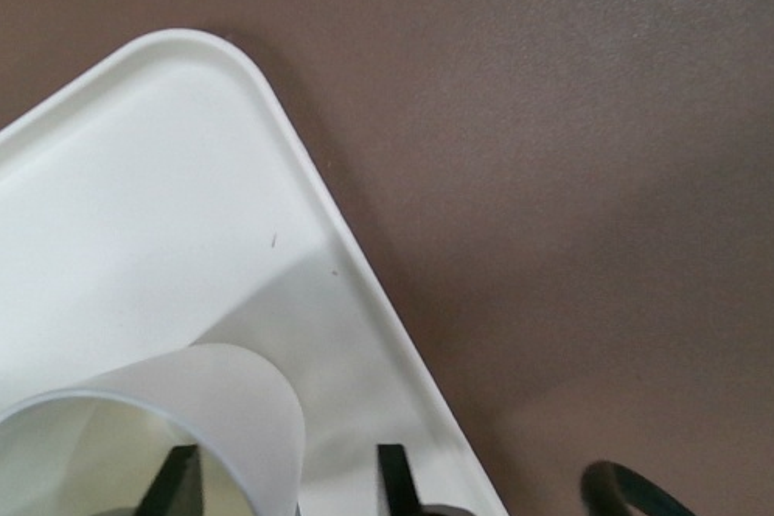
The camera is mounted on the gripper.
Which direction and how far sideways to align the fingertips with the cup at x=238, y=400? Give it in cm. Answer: 1.2 left
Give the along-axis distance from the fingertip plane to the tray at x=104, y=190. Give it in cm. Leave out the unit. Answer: 5.1
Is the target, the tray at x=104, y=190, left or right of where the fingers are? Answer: left
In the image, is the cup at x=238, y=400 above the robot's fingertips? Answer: yes
